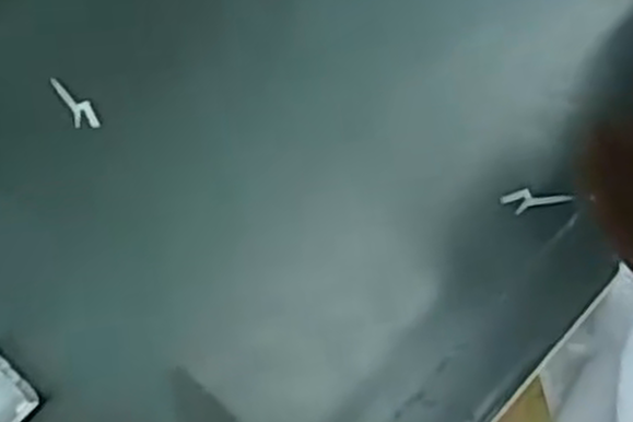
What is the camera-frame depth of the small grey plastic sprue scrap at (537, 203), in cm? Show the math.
Opposite edges: (502, 207), (568, 194)
Physical size across the view ≈ 2.8 cm
Apparent size = √((568 - 502)² + (207 - 194)²) = 67 px
Focal length ≈ 870 px
Depth = focal length × physical size / apparent size = 870 × 2.8 / 67 = 36.4 cm
